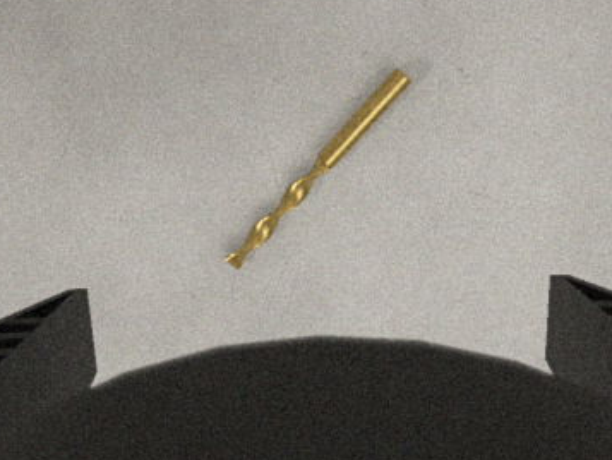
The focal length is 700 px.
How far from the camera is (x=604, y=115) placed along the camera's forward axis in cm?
23.6

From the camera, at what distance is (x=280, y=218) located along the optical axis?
0.250 m

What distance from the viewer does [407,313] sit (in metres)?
0.259

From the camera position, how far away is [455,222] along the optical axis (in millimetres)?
248

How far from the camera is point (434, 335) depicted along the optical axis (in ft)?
0.859

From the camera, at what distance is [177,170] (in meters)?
0.245

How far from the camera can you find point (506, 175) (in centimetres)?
24.3

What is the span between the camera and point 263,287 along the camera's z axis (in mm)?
258

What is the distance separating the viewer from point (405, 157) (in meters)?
0.242
